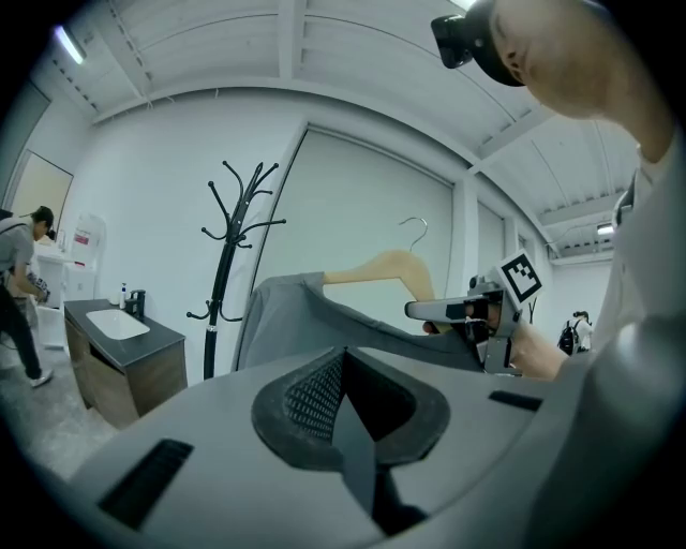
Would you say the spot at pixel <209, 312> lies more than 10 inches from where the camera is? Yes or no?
Yes
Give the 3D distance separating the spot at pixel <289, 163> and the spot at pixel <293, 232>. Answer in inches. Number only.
22.4
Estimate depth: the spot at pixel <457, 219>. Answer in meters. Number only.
1.358
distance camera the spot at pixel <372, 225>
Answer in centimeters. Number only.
122.1
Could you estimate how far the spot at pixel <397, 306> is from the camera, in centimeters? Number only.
119.3
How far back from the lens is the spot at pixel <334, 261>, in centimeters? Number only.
114.8
